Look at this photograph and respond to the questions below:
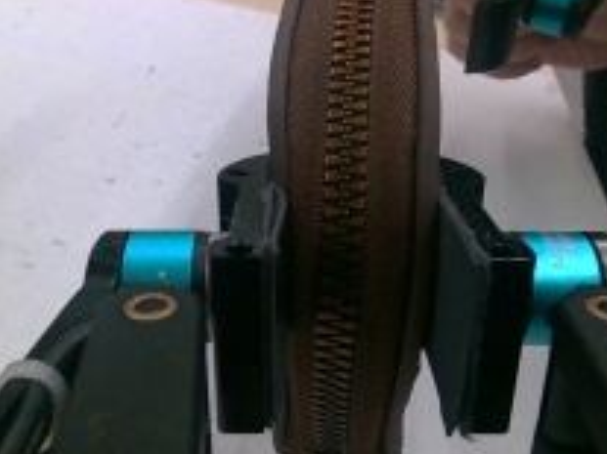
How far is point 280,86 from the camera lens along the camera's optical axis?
0.096m

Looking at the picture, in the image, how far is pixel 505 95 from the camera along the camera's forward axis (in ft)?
1.285

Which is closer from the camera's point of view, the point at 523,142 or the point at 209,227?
the point at 209,227

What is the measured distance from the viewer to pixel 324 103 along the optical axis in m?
0.094

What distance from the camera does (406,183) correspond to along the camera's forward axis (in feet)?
0.298

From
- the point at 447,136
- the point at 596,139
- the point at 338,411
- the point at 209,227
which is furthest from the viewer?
the point at 596,139

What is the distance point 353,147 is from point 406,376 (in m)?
0.036

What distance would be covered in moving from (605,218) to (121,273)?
0.885 feet

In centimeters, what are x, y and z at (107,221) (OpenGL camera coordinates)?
(-7.5, 0.2, -24.2)

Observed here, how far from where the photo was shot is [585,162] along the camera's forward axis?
13.36 inches

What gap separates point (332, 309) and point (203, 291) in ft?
0.067

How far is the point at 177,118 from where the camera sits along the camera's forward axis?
0.308m

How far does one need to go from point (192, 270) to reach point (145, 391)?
2.9 centimetres

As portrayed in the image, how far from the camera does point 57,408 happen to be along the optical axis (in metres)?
0.069

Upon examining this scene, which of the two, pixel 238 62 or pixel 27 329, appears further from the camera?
pixel 238 62

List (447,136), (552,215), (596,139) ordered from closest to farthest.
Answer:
(552,215) < (447,136) < (596,139)

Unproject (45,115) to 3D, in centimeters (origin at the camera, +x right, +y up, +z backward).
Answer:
(-12.0, 5.2, -29.0)

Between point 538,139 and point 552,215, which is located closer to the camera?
point 552,215

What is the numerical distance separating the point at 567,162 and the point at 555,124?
0.139ft

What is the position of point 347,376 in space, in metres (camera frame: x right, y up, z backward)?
(0.007, -0.023, -0.099)

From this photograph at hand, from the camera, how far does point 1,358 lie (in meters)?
0.188

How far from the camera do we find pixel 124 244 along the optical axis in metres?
0.092
